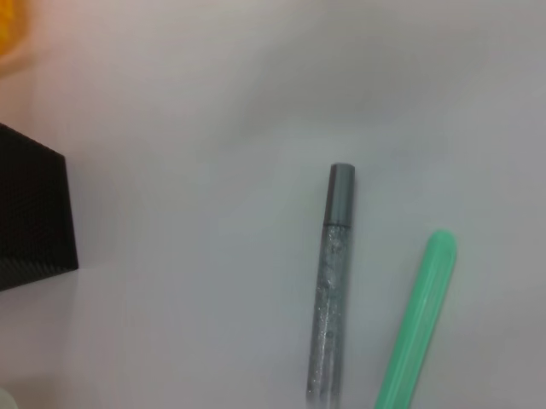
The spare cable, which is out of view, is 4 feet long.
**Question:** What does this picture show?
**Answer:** A slim grey pen-like object and a green stick-like object lie on a pale surface, with a black boxy object at the left and a bit of something orange in the top left corner.

**Question:** what is distance of pixel (448,144) to the camera
**Answer:** Around 10.2 in.

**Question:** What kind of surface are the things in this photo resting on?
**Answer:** They are on a plain, smooth, pale grey or whitish surface.

**Question:** i need the depth for pixel (453,136)
**Answer:** Around 10.2 in.

**Question:** Looking at this photo, what's the depth of the point at (31,214)?
**Answer:** Around 10.4 in.

**Question:** Estimate how far pixel (453,136) lies from pixel (149,187) in the physical scene.
**Answer:** Around 6.4 in.

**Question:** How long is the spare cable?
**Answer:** 4 feet

